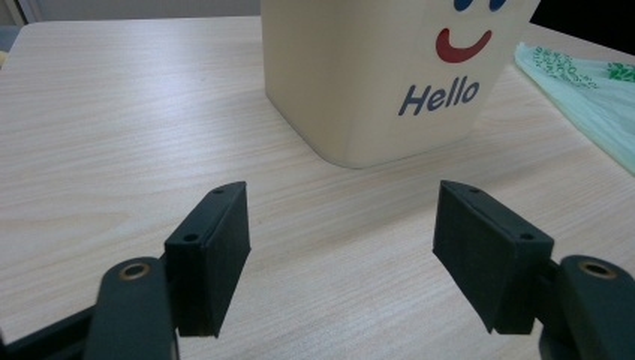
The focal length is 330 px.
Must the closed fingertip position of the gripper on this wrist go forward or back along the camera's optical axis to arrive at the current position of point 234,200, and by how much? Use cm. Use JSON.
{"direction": "back", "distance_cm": 2.5}

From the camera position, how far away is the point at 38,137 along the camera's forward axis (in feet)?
0.685

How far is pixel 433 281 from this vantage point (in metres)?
0.154

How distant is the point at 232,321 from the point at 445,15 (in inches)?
7.11

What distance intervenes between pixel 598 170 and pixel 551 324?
247mm

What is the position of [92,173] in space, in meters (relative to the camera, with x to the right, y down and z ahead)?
(-0.131, -0.004, 0.188)

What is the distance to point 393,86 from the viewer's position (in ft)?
0.605

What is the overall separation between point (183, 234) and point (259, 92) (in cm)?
23.6

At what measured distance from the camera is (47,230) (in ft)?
0.511

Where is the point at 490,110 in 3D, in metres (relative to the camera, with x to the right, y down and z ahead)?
(0.165, -0.066, 0.304)

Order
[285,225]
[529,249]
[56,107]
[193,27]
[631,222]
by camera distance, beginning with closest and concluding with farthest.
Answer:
[529,249], [285,225], [631,222], [56,107], [193,27]

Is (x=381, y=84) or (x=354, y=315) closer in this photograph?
(x=354, y=315)

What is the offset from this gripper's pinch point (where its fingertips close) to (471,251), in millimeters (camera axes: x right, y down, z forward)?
(29, 11, -31)

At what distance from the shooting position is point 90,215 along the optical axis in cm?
16.5

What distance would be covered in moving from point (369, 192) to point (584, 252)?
0.122m

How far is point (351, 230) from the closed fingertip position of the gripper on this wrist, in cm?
6.5

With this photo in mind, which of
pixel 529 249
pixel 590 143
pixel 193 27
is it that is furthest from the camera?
pixel 193 27

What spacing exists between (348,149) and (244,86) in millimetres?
138

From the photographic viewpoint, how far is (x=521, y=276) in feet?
0.223

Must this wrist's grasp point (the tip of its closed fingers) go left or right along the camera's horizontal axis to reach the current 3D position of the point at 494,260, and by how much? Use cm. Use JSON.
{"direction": "right", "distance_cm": 3.0}

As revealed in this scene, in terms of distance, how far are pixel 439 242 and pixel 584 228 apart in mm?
155

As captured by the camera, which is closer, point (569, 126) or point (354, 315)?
point (354, 315)

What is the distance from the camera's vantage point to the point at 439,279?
0.506 feet

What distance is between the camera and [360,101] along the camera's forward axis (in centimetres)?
18.5

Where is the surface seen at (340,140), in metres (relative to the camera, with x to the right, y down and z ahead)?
(0.016, -0.025, 0.204)

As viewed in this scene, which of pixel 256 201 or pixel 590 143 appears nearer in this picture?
pixel 256 201

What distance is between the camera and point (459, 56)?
7.59 inches
